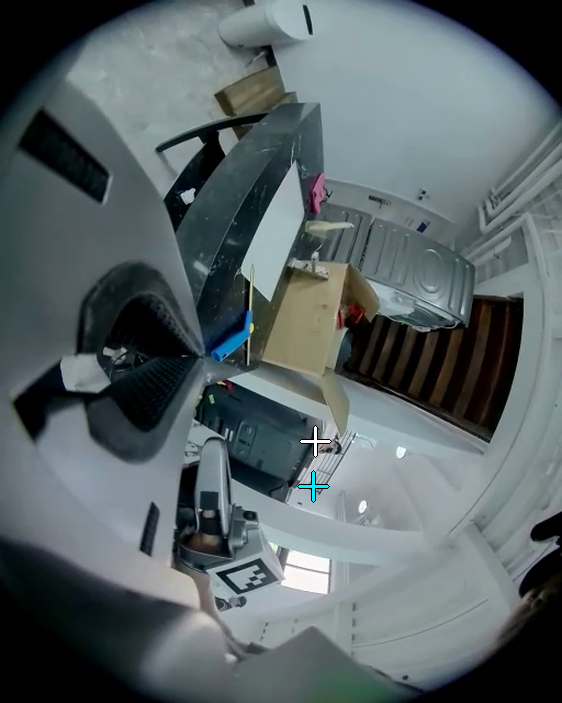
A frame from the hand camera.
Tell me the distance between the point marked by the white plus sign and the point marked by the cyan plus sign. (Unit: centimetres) approx 740.9 centimetres
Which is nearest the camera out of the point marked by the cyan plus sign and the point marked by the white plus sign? The point marked by the white plus sign is nearer the lens.
